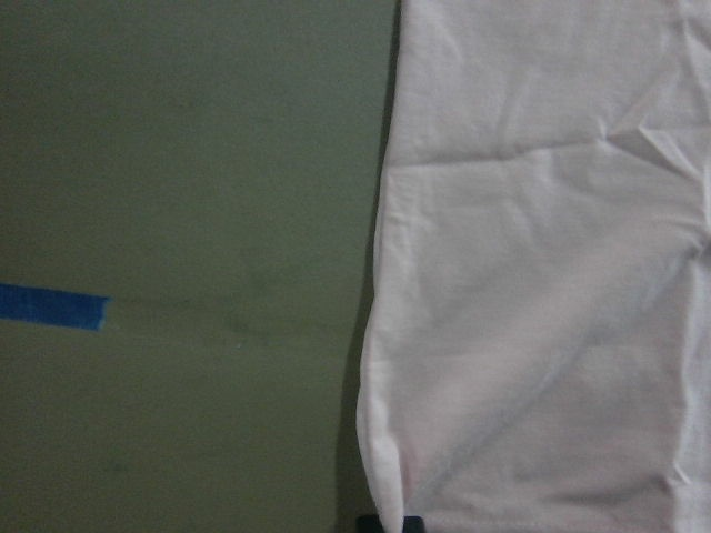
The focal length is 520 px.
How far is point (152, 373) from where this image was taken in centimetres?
14.9

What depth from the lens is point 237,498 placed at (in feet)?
0.50

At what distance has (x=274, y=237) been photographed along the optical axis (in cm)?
15.3

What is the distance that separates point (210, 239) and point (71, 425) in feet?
0.22

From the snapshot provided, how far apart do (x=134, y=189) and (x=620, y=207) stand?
14.7 cm

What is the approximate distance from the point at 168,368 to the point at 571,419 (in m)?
0.12

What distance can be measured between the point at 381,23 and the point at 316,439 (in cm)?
12.7

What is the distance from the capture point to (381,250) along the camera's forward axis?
0.15 m

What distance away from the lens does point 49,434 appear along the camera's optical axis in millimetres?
146

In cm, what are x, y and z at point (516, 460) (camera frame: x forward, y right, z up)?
(15.8, 4.9, -5.8)

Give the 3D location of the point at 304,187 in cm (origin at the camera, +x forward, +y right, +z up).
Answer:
(15.4, -1.5, 2.5)

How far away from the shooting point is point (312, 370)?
15.3cm

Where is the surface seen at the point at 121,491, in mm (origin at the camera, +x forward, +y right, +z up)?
(148, -67, -64)

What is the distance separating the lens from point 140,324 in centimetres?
14.9

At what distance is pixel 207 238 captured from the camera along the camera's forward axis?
151 millimetres

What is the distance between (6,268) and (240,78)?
0.09 metres

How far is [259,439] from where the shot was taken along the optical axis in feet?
0.50

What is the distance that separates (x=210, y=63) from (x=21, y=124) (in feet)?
0.18
